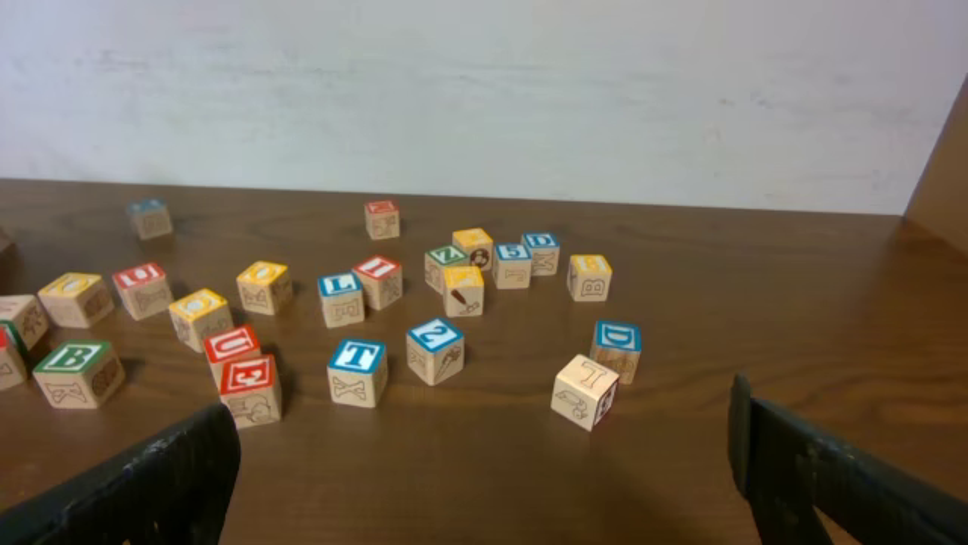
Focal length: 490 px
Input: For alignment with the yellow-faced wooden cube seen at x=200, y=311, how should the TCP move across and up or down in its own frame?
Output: left: 20.0 centimetres / down: 9.9 centimetres
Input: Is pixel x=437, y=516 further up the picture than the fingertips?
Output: no
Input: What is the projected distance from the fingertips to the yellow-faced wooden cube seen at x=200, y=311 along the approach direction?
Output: 23.0 centimetres
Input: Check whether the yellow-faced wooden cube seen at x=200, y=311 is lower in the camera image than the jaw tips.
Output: no
